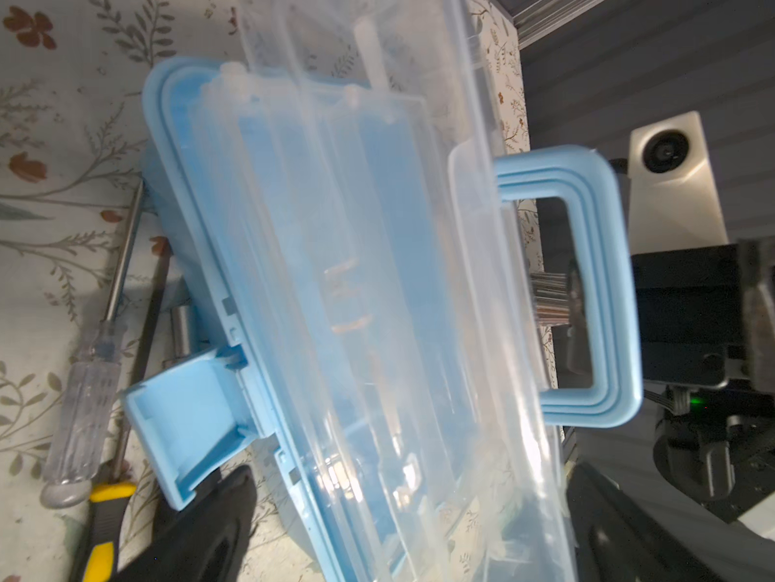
(1) What's the left-right separation from the fingertips to the blue latch near <186, 416> in centimeters?
Solution: 9.9 centimetres to the left.
(2) How far does the hand have to reach forward to get level with the blue latch near <186, 416> in centimeters?
Solution: 4.8 centimetres.
